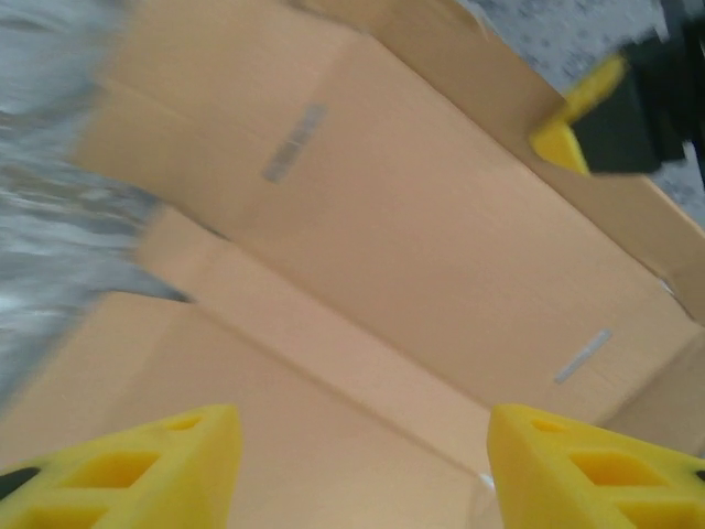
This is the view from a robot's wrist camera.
Left of the end effector or right of it, where's the box at <392, 274>?

Right.

In this picture, how far from the camera is the box at <392, 274>?

320 millimeters.

